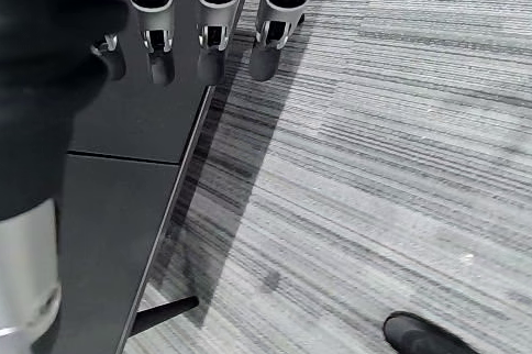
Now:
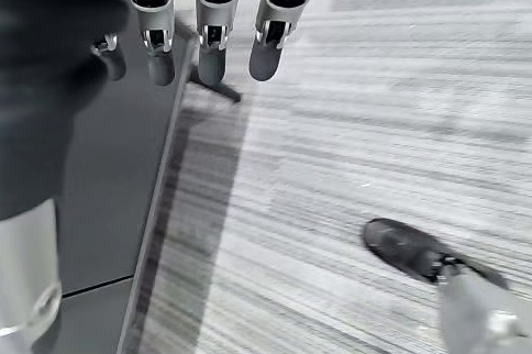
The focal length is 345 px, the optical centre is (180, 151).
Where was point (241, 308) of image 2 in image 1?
[276, 226]
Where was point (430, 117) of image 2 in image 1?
[517, 38]
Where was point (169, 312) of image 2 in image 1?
[204, 226]
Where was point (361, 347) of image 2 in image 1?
[397, 270]
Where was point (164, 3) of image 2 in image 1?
on the gripper
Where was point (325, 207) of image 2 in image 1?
[381, 131]
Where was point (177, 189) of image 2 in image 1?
[223, 112]
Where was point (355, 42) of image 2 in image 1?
out of view
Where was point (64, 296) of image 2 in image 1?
[118, 164]
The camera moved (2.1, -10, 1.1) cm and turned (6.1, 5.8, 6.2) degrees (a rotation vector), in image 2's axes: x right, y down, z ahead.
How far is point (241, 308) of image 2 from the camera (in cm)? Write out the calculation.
Same point in image 1: (276, 226)
Lens distortion: small
Corrected for the turn = (276, 226) rotated by (-6.1, -5.8, -6.2) degrees = (251, 254)
Disparity in y = 254 - 308 = -54 px
Pixels from centre = 254 - 151 = 103 px
Depth = (focal length * move down - pixels from centre * move ahead) / disparity = (345 * (-10) - 103 * 1.1) / (-54) = (-3450 - 113.3) / (-54) = -3563.3 / (-54) = 66.0 cm
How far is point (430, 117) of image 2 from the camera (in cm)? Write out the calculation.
Same point in image 1: (517, 38)
Lens distortion: small
Corrected for the turn = (517, 38) rotated by (-6.1, -5.8, -6.2) degrees = (436, 55)
Disparity in y = 55 - 117 = -62 px
Pixels from centre = 55 - 151 = -96 px
Depth = (focal length * move down - pixels from centre * move ahead) / disparity = (345 * (-10) - (-96) * 1.1) / (-62) = (-3450 - (-105.6)) / (-62) = -3344.4 / (-62) = 53.9 cm
